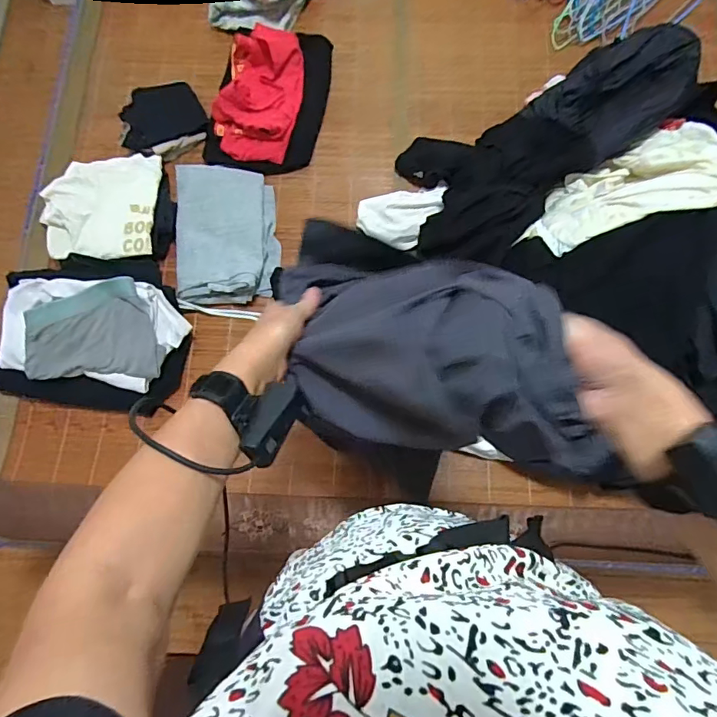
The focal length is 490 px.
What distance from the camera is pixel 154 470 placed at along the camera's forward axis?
1.135 feet

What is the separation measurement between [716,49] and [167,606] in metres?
1.376

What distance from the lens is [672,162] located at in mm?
753

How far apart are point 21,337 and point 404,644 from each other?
896 millimetres

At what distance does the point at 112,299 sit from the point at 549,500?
2.712 feet

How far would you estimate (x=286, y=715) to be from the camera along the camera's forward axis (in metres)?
0.175

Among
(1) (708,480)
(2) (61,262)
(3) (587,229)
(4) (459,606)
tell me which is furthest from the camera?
(2) (61,262)

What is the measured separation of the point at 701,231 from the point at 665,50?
0.332 meters

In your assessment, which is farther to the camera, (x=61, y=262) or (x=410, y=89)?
(x=410, y=89)

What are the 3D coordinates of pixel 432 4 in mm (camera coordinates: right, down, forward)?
(162, -772, 1064)

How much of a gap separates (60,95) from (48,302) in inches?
20.58

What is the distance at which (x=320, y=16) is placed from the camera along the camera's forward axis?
1132 mm

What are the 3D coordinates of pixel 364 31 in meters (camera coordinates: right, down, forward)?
(0.013, -0.726, 1.082)

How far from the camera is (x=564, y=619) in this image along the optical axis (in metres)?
0.231

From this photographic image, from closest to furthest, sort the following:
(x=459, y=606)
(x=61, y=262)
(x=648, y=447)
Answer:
(x=459, y=606) → (x=648, y=447) → (x=61, y=262)

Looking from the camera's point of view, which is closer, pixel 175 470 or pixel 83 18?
pixel 175 470

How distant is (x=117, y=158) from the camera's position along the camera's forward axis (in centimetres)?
96.7

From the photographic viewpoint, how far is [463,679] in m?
0.198

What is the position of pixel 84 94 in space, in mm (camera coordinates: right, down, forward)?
(-581, -560, 1025)

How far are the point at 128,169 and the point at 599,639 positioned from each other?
3.457 feet

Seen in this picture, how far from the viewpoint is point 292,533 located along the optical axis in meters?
0.833

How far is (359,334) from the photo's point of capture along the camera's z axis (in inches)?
15.78

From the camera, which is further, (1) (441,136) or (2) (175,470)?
(1) (441,136)
